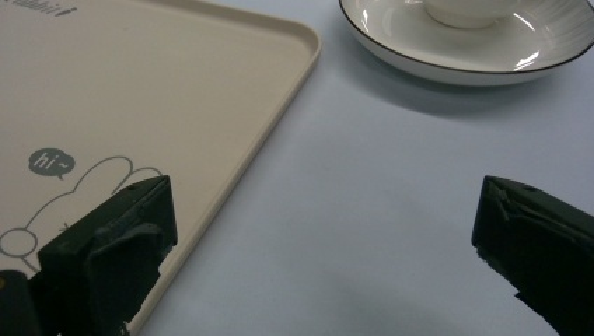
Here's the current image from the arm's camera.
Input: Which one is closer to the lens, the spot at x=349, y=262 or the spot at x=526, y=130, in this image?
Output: the spot at x=349, y=262
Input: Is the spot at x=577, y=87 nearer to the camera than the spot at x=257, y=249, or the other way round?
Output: the spot at x=257, y=249
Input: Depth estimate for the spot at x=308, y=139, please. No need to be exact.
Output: approx. 194 mm
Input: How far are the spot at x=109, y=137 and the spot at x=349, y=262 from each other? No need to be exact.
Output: approx. 167 mm
